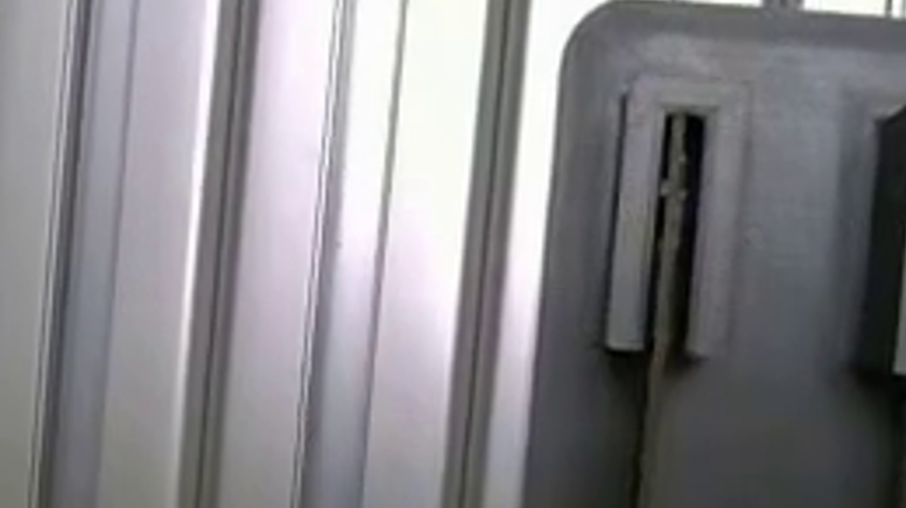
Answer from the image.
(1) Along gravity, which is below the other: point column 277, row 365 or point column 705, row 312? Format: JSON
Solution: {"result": "point column 277, row 365"}
